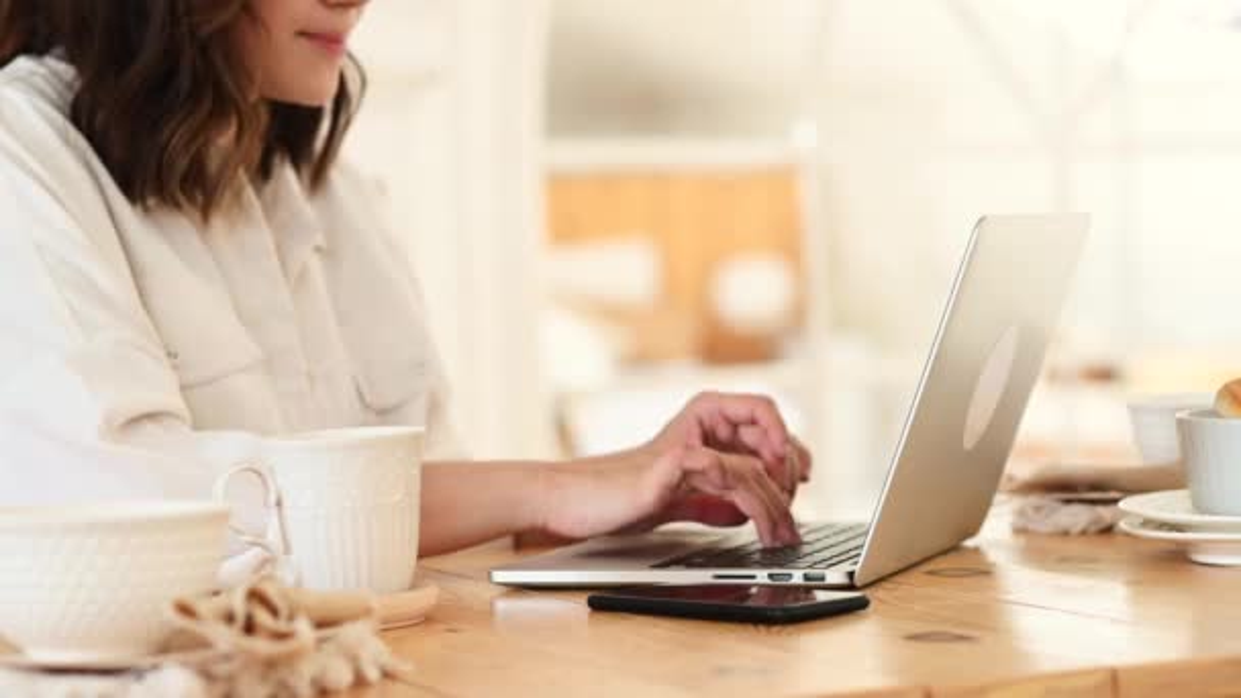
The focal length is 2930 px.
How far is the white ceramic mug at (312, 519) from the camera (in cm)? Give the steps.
Opposite edges: (213, 496), (420, 496)
Physical size across the view ≈ 10.8 cm
Size in pixels = 420 − 213 = 207 px
Distance from the camera = focal length × physical size ÷ size in pixels = 2930 × 10.8 ÷ 207 = 152.9 cm
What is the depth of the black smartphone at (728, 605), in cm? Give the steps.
Opposite edges: (587, 603), (870, 603)
Physical size across the view ≈ 14.9 cm
Size in pixels = 870 − 587 = 283 px
Distance from the camera = focal length × physical size ÷ size in pixels = 2930 × 14.9 ÷ 283 = 154.3 cm
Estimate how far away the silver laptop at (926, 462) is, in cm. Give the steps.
Opposite edges: (562, 586), (1085, 214)
Physical size across the view ≈ 37.0 cm
Size in pixels = √((1085 − 562)² + (586 − 214)²) = 642 px
Distance from the camera = focal length × physical size ÷ size in pixels = 2930 × 37.0 ÷ 642 = 168.9 cm
